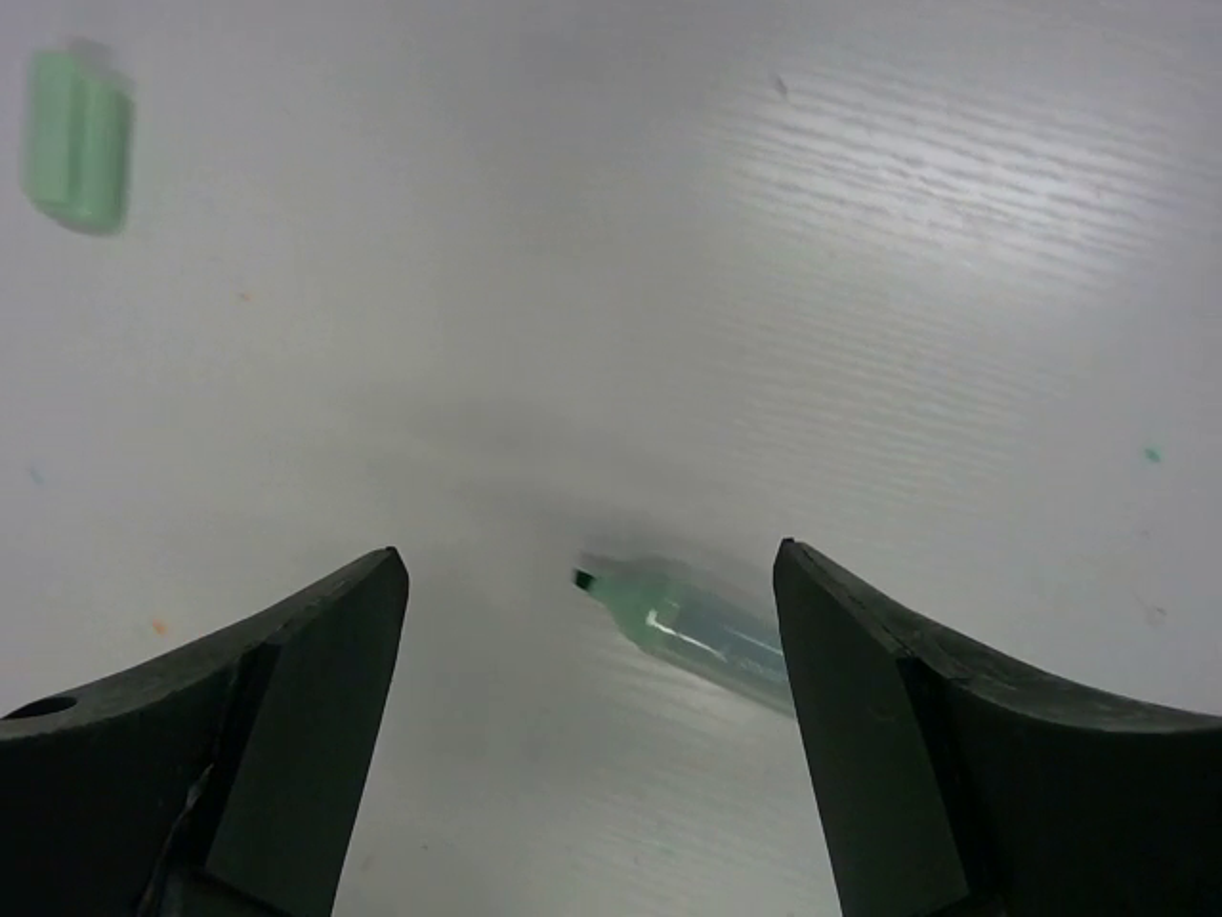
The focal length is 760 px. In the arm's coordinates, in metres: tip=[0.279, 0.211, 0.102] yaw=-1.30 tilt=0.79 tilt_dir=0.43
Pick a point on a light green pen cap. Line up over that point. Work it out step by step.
Light green pen cap: at (79, 119)
Spot straight below the gripper: (639, 502)
Gap right in the image ≈ -0.165 m
Gap up in the image ≈ 0.117 m
Image right, in the arm's axes = (cos(yaw), sin(yaw)) = (cos(-1.30), sin(-1.30)) = (0.267, -0.964)
Image up, in the arm's axes = (-sin(yaw), cos(yaw)) = (0.964, 0.267)
Move = gap right · image right + gap up · image up = -0.165 · (0.267, -0.964) + 0.117 · (0.964, 0.267) = (0.069, 0.190) m
New position = tip + move = (0.279, 0.211) + (0.069, 0.190) = (0.348, 0.401) m
Length of the move = √(0.069² + 0.190²) = 0.202 m
Lined up to begin with (within 0.02 m)? 0.202 ≥ 0.02, so no
